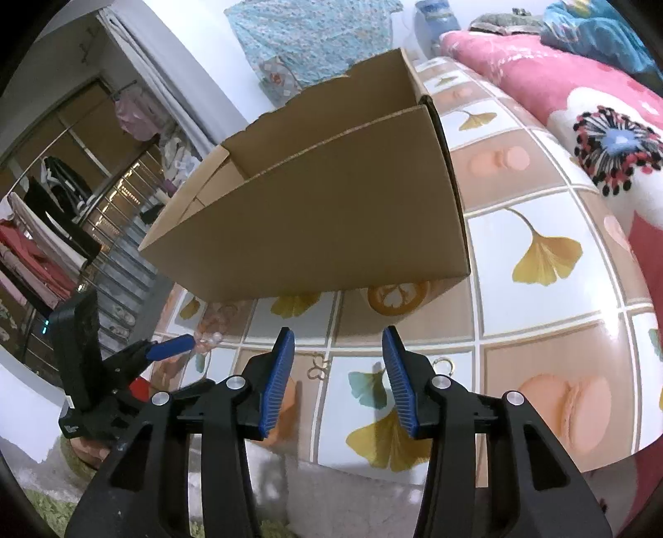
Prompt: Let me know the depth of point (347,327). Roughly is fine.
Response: approx. 17 centimeters

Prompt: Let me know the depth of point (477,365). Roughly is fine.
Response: approx. 12 centimeters

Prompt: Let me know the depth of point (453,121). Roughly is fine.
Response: approx. 25 centimeters

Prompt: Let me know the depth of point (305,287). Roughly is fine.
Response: approx. 20 centimeters

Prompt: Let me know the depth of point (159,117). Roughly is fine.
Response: approx. 164 centimeters

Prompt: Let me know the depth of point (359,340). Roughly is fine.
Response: approx. 16 centimeters

